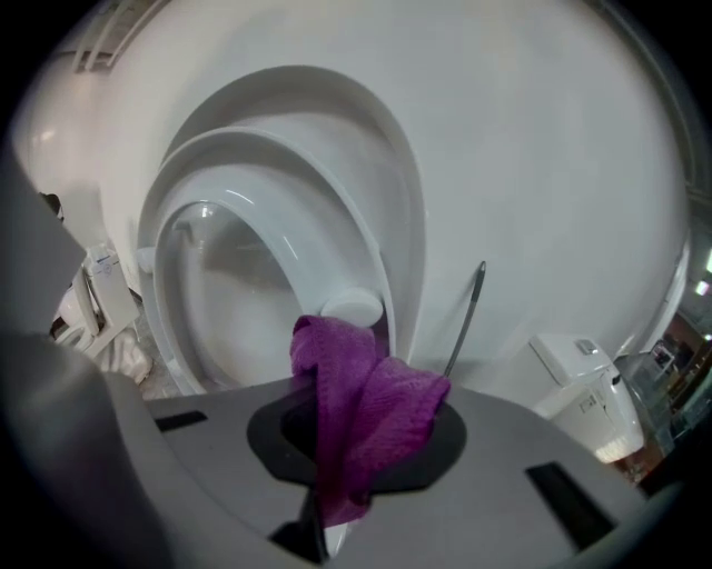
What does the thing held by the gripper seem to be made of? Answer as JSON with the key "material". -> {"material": "fabric"}
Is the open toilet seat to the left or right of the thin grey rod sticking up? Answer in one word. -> Left
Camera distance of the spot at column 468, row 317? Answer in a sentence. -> Seen from the camera, the spot at column 468, row 317 lies at a depth of 51.4cm.
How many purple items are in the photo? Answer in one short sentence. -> There is one purple item.
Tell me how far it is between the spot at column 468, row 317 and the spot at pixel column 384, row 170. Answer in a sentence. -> The actual distance between the spot at column 468, row 317 and the spot at pixel column 384, row 170 is close to 56.4cm.
